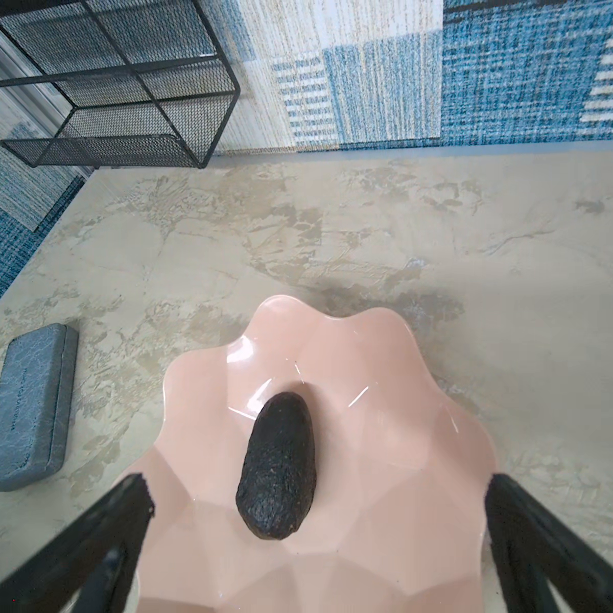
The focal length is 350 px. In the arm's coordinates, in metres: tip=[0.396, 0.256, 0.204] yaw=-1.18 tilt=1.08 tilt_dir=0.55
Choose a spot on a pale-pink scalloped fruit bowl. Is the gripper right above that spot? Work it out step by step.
Pale-pink scalloped fruit bowl: at (385, 545)
Spot straight below the gripper: (388, 529)
Error right in the image ≈ -0.004 m
Error up in the image ≈ -0.009 m
Image right, in the arm's axes = (cos(yaw), sin(yaw)) = (cos(-1.18), sin(-1.18)) = (0.381, -0.925)
Image up, in the arm's axes = (-sin(yaw), cos(yaw)) = (0.925, 0.381)
Move = error right * image right + error up * image up = -0.004 * (0.381, -0.925) + (-0.009) * (0.925, 0.381) = (-0.010, 0.000) m
Goal = tip + move = (0.396, 0.256) + (-0.010, 0.000) = (0.386, 0.256) m
Distance to move = sqrt((-0.010)^2 + 0.000^2) = 0.010 m
Lined up (within 0.02 m)? 0.010 < 0.02, so yes
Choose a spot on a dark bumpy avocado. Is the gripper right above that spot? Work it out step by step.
Dark bumpy avocado: at (277, 486)
Spot straight below the gripper: (388, 529)
Error right in the image ≈ -0.064 m
Error up in the image ≈ 0.022 m
Image right, in the arm's axes = (cos(yaw), sin(yaw)) = (cos(-1.18), sin(-1.18)) = (0.381, -0.925)
Image up, in the arm's axes = (-sin(yaw), cos(yaw)) = (0.925, 0.381)
Move = error right * image right + error up * image up = -0.064 * (0.381, -0.925) + 0.022 * (0.925, 0.381) = (-0.004, 0.068) m
Goal = tip + move = (0.396, 0.256) + (-0.004, 0.068) = (0.392, 0.324) m
Distance to move = sqrt((-0.004)^2 + 0.068^2) = 0.068 m
Lined up (within 0.02 m)? 0.068 >= 0.02, so no
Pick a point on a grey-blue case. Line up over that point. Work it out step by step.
Grey-blue case: at (24, 445)
Spot straight below the gripper: (388, 529)
Error right in the image ≈ -0.330 m
Error up in the image ≈ 0.067 m
Image right, in the arm's axes = (cos(yaw), sin(yaw)) = (cos(-1.18), sin(-1.18)) = (0.381, -0.925)
Image up, in the arm's axes = (-sin(yaw), cos(yaw)) = (0.925, 0.381)
Move = error right * image right + error up * image up = -0.330 * (0.381, -0.925) + 0.067 * (0.925, 0.381) = (-0.064, 0.331) m
Goal = tip + move = (0.396, 0.256) + (-0.064, 0.331) = (0.332, 0.587) m
Distance to move = sqrt((-0.064)^2 + 0.331^2) = 0.337 m
Lined up before moving (within 0.02 m)? 0.337 >= 0.02, so no
